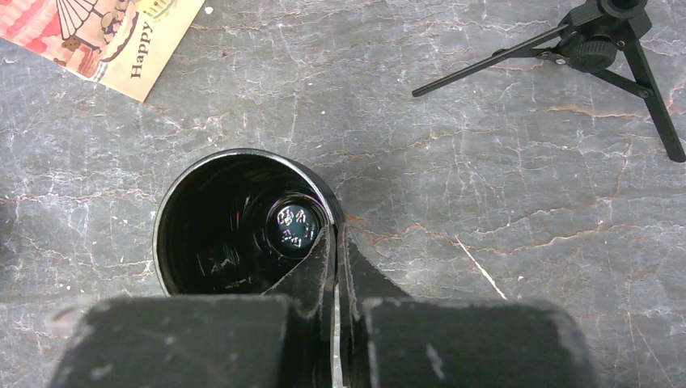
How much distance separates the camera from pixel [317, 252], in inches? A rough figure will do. Depth: 4 in.
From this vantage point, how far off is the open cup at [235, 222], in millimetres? Estimated at 195 mm.
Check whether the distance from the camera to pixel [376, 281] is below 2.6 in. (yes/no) No.
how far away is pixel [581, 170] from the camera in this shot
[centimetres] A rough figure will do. The depth is 25 cm.
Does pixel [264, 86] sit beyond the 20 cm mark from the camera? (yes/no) Yes.
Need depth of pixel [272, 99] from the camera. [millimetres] About 285 mm.
